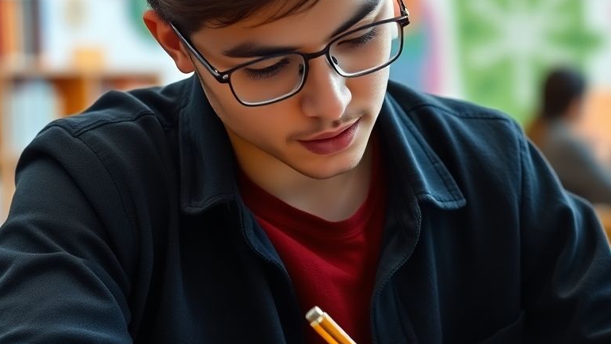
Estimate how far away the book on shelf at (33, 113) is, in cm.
515.6
